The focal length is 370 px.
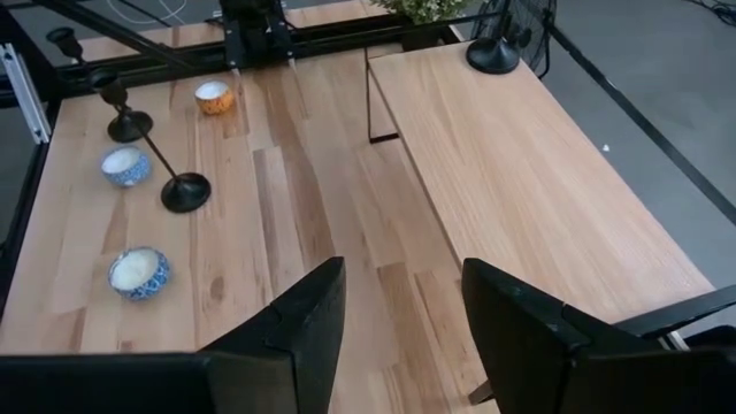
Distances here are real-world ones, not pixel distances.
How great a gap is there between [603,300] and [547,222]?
0.266 ft

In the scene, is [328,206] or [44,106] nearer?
[328,206]

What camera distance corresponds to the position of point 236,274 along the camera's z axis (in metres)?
0.476

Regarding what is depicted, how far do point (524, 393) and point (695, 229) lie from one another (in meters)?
1.922

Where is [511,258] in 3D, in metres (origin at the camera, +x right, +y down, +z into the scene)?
(0.120, 0.045, 0.330)

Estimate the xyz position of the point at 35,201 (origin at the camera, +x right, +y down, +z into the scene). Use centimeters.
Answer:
(-49.6, -0.8, 53.7)

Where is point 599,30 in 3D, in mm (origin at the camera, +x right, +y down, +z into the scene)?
(1410, -1112, 2318)

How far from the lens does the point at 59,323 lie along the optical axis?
1.437 feet

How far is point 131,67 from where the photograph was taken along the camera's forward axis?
693 mm

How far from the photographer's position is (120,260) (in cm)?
44.7

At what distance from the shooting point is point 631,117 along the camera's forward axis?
1877 millimetres

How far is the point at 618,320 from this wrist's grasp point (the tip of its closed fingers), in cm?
27.6

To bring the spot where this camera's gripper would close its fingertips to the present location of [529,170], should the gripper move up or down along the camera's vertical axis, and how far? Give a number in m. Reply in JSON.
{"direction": "up", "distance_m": 0.056}

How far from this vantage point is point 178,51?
686 mm

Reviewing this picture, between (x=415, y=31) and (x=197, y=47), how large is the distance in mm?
424

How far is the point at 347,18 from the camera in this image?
80.4 centimetres

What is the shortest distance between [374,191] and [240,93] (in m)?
0.329

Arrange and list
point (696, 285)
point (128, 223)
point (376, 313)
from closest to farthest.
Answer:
point (696, 285)
point (376, 313)
point (128, 223)

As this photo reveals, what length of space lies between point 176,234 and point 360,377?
0.314 metres

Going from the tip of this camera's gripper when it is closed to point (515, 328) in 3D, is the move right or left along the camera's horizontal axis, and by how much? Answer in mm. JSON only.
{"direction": "right", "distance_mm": 18}

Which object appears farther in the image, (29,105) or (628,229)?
(29,105)

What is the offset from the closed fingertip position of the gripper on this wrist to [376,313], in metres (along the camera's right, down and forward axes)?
(-0.009, 0.109, 0.340)

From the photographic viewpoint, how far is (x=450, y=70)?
0.477 metres

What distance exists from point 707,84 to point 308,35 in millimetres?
2362

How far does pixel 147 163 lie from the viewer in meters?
0.556

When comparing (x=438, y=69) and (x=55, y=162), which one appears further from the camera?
(x=55, y=162)

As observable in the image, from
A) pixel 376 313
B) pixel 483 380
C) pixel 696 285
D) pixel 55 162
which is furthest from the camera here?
pixel 55 162
